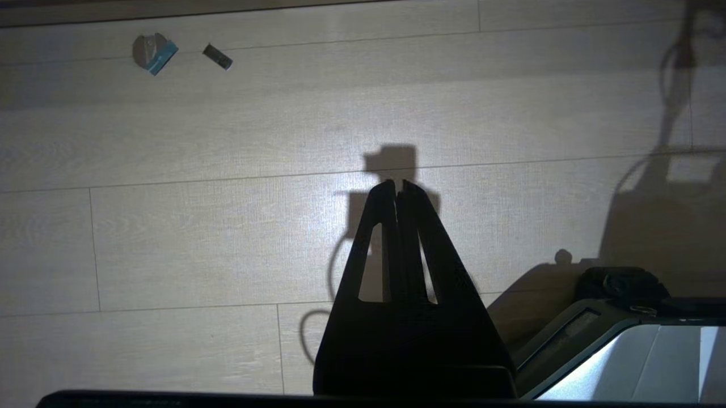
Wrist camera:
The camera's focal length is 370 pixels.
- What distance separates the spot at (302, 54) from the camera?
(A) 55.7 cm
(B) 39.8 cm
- A
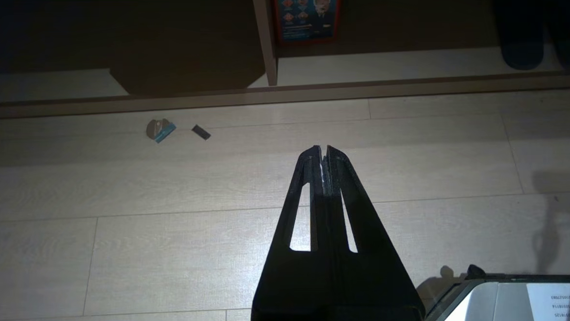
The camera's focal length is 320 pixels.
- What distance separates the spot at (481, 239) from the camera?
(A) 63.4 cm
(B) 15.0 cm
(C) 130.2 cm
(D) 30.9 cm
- A
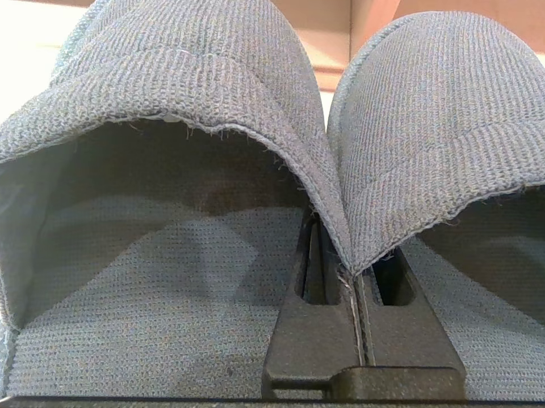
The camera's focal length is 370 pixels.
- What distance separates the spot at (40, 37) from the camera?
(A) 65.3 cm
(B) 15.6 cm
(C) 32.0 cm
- A
